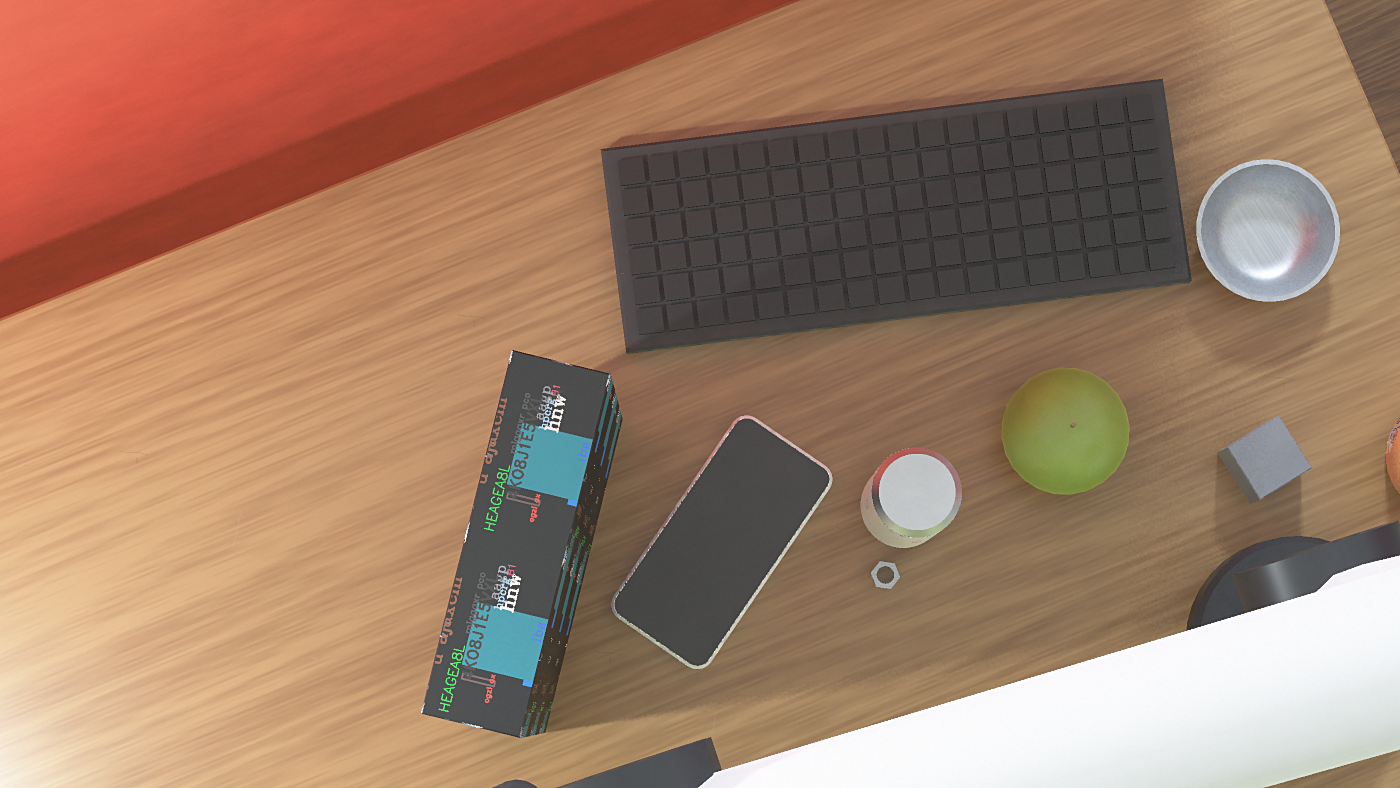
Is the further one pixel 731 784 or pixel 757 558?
pixel 757 558

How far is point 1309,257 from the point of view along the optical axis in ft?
6.52

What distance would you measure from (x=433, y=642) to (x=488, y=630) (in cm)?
28.3

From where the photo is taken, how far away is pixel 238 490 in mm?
1986

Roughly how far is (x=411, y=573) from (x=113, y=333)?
24.2 centimetres

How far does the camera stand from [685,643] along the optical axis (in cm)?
196.8

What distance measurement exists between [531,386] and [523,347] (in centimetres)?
28.4

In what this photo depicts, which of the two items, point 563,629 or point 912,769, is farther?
point 563,629

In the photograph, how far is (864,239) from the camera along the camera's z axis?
1.98 metres

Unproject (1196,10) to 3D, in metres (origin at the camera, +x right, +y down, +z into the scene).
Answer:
(0.316, -0.244, 2.016)

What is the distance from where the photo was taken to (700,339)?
1.98 metres

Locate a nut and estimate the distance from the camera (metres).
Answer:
(892,568), 1.973 metres

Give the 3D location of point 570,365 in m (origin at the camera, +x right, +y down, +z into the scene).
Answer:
(-0.070, -0.015, 1.714)

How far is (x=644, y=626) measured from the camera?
1969 millimetres

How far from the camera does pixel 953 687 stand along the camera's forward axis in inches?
77.72

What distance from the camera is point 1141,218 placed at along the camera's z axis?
1988mm

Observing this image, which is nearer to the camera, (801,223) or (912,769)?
(912,769)

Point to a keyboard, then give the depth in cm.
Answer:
(895, 216), 198.8 cm

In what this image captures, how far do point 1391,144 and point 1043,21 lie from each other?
1.03 meters
